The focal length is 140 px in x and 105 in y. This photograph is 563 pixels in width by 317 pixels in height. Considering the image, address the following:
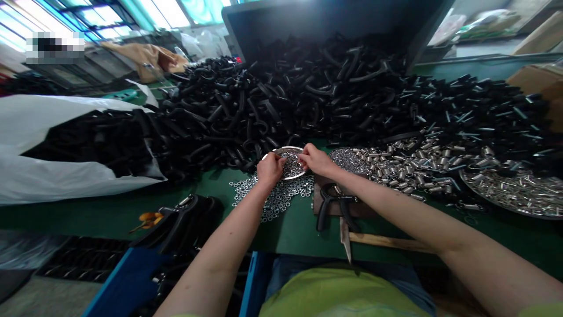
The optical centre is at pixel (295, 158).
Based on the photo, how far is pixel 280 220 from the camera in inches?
14.24

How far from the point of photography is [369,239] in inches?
11.68

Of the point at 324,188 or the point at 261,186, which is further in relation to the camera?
the point at 324,188

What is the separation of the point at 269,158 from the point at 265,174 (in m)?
0.061

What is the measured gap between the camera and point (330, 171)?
11.48 inches

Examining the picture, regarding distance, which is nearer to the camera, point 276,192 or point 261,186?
point 261,186

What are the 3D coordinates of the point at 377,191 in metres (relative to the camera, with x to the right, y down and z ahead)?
(0.145, 0.078, 0.243)

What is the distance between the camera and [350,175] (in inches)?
10.91

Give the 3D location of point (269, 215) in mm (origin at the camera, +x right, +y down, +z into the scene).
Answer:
(-69, 201, 363)

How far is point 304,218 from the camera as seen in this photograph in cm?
35.1

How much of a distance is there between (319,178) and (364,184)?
159 millimetres

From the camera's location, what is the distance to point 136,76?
57.71 inches

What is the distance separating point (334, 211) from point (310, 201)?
71 millimetres

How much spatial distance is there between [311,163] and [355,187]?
111mm

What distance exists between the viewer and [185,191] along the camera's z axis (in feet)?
1.523

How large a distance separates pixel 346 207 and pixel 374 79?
454 mm

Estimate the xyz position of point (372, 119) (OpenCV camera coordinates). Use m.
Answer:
(0.226, -0.150, 0.403)

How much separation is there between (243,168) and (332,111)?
37.2 cm

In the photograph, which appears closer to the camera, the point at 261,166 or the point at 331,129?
the point at 261,166

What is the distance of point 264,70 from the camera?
1.548ft

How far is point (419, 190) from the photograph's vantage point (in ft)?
1.210
